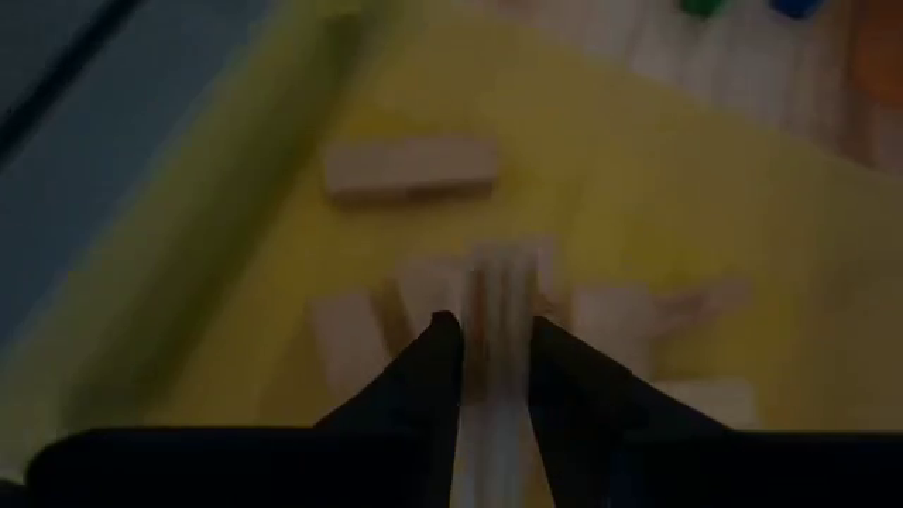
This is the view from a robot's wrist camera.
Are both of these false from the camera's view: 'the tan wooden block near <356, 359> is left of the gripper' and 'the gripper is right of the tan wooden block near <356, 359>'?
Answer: no
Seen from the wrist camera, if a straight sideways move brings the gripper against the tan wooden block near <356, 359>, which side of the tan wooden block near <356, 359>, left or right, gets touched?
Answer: right
